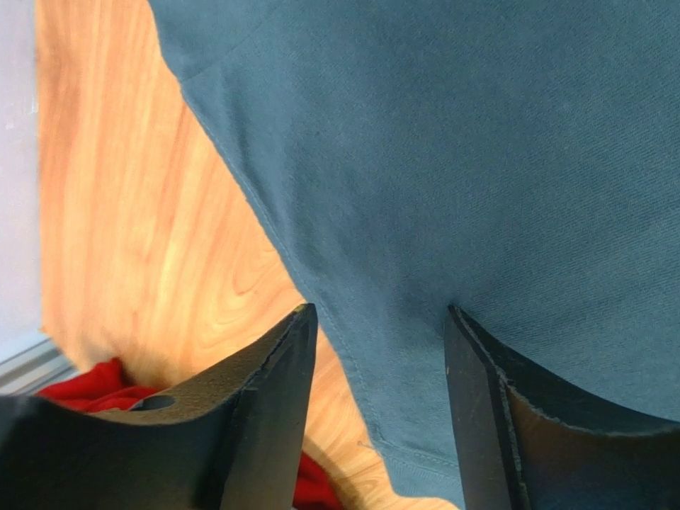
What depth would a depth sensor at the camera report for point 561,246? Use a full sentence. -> Point 561,246 is at a depth of 4.4 in.
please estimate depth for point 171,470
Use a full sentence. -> The camera depth at point 171,470 is 2.1 in.
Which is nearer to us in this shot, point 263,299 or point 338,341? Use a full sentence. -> Between point 263,299 and point 338,341, the lens is nearest to point 338,341.
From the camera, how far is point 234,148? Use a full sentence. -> The distance between the camera and point 234,148 comes out to 6.5 in.
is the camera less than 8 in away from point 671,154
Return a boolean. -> True
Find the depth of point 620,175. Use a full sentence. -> Relative to the camera, point 620,175 sits at a depth of 3.8 in.
